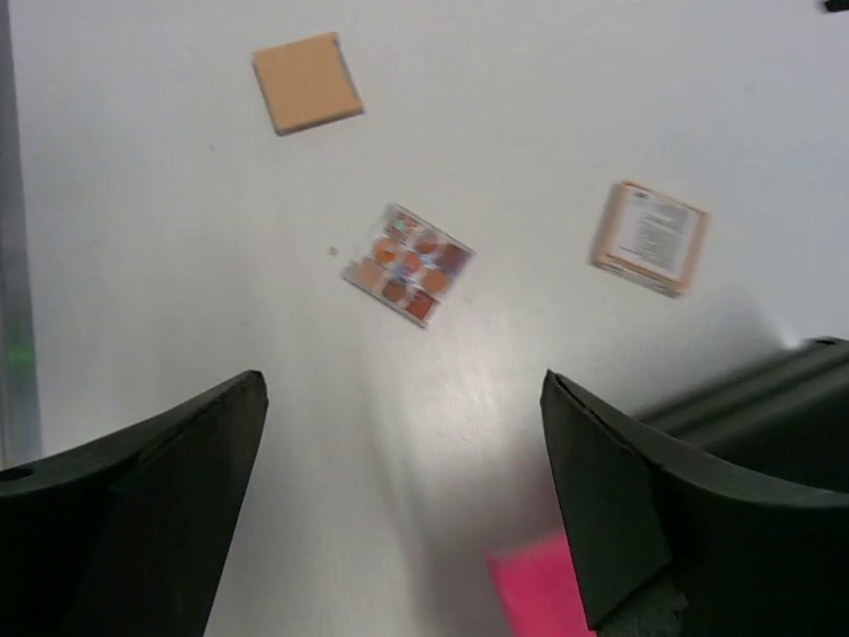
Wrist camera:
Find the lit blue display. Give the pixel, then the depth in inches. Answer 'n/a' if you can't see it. n/a
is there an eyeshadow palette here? yes
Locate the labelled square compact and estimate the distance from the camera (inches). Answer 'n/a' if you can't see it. (x=650, y=236), 15.0 inches
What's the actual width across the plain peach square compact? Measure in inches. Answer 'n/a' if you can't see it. about 2.6 inches
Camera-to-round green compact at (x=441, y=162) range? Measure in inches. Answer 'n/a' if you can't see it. n/a
